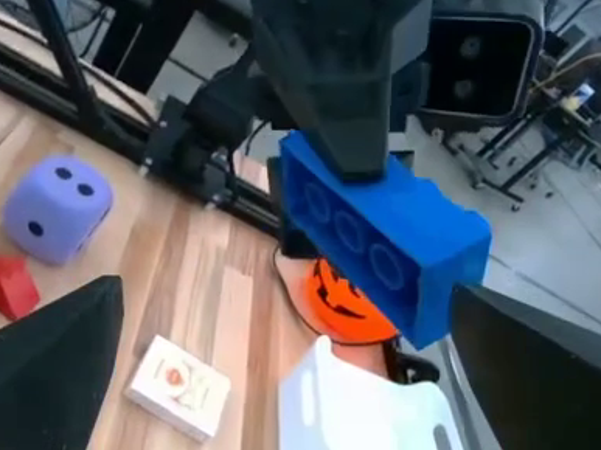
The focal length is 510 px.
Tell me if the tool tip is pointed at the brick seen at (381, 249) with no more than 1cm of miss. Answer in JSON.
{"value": false}
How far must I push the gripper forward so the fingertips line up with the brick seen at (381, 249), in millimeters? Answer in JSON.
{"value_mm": 10}
